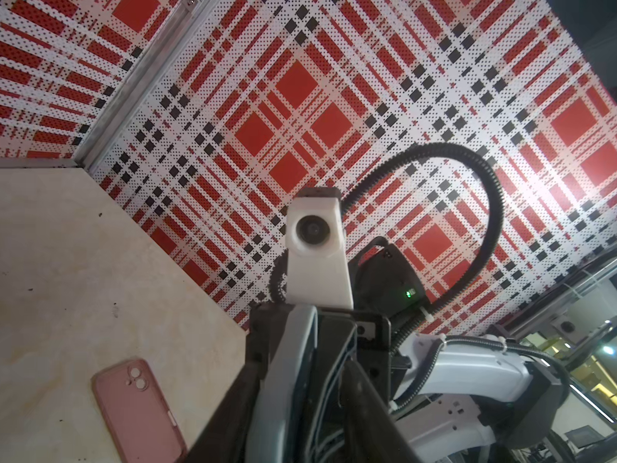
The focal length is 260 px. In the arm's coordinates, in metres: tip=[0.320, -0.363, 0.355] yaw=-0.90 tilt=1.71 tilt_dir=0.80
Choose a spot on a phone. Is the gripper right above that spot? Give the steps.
Phone: pixel (139, 418)
Where the gripper would land: below the image
Gap right in the image ~ 0.014 m
Gap up in the image ~ 0.201 m
Image right, in the arm's axes = (cos(yaw), sin(yaw)) = (cos(-0.90), sin(-0.90)) = (0.622, -0.783)
Image up, in the arm's axes = (-sin(yaw), cos(yaw)) = (0.783, 0.622)
Move = gap right * image right + gap up * image up = 0.014 * (0.622, -0.783) + 0.201 * (0.783, 0.622) = (0.166, 0.114) m
Goal = tip + move = (0.320, -0.363) + (0.166, 0.114) = (0.486, -0.249) m
Distance to move = sqrt(0.166**2 + 0.114**2) = 0.201 m
Lined up (within 0.02 m)? 0.201 >= 0.02, so no
